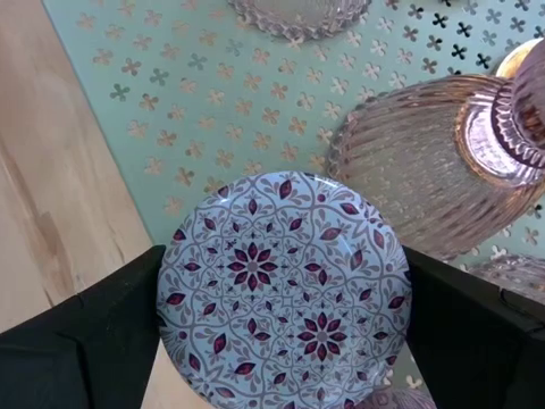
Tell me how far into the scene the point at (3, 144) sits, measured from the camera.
9.9 in.
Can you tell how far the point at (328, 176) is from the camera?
5.6 in.
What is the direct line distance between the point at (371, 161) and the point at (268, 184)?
2.1 in.
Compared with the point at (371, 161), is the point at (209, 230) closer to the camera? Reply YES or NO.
YES.
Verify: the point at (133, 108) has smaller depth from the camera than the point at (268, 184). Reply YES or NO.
NO.
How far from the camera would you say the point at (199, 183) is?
5.3 in.
